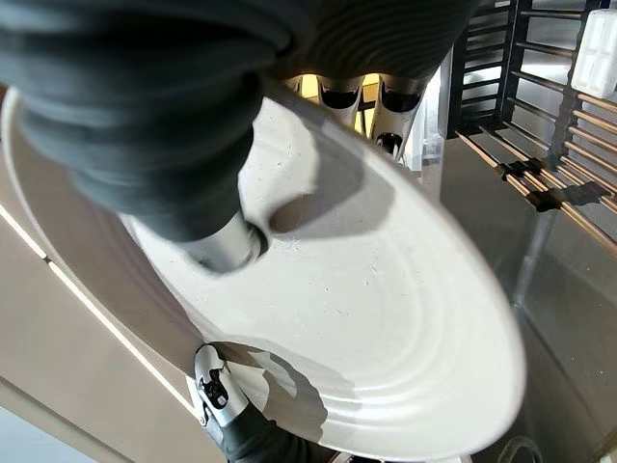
Between the point at 228,245 and the point at 204,275, what's the distance?
A. 57 mm
B. 89 mm
B
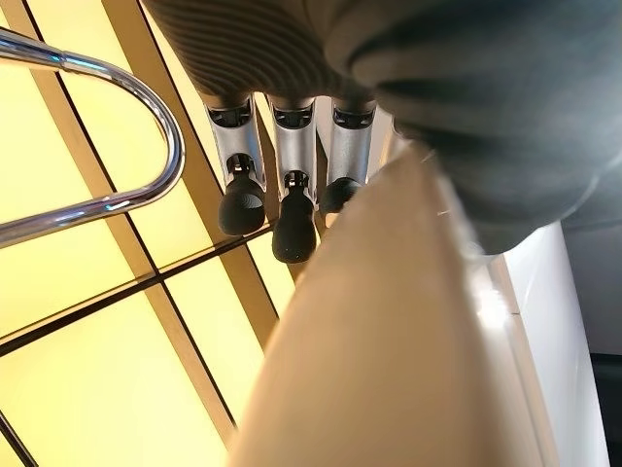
Between the point at 364,207 and the point at 278,422, what's the distance?
A. 55 mm
B. 237 mm
C. 89 mm
D. 145 mm
A
